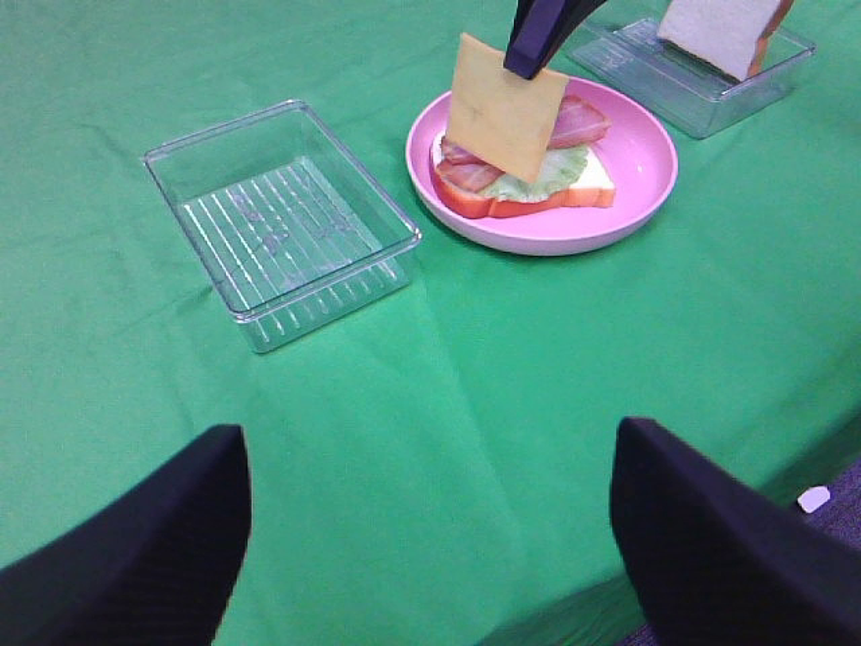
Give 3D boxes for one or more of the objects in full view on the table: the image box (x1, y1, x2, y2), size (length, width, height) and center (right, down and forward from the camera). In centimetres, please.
- clear plastic basket: [144, 100, 421, 353], [19.1, 13.2, 5.0], [-10.8, -7.8, 48.2] cm

